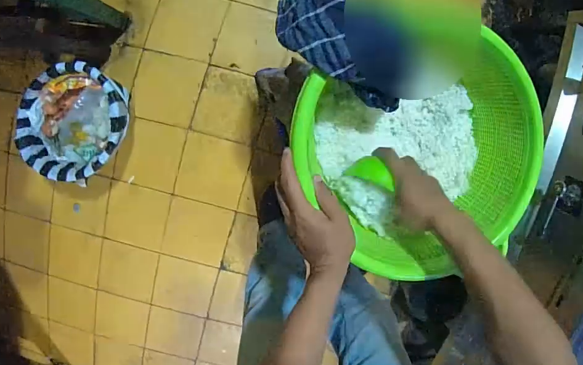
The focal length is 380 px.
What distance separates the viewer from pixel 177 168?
1076 mm

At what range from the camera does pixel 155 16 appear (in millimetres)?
973

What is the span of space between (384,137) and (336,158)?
0.321 ft

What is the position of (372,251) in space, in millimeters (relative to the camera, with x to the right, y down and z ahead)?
(115, 95, 519)

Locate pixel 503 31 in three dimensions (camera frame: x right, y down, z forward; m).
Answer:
(0.676, -0.518, 1.027)

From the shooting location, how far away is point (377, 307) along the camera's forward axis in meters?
0.819

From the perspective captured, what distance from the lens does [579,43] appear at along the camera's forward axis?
2.151 feet

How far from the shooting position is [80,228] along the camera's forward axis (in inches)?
42.55

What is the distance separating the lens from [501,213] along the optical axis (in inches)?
20.09

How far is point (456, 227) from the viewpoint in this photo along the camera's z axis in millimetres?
414

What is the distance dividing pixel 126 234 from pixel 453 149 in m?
0.954

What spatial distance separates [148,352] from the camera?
1.202 metres

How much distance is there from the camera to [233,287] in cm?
119.1

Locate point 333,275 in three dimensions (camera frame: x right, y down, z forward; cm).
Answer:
(4.9, 10.7, 43.2)
